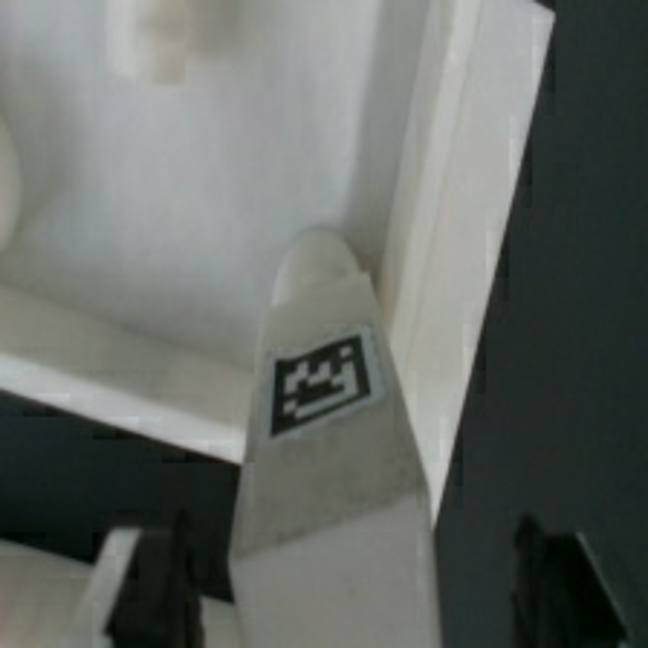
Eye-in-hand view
Which one is deeper in the image, the point at (380,559) or the point at (221,290)?
The point at (221,290).
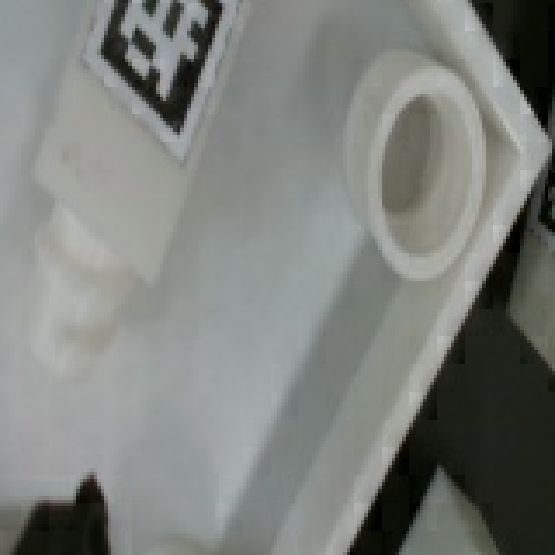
Which one is deeper in the image, the point at (296,36) or the point at (126,112)?
The point at (296,36).
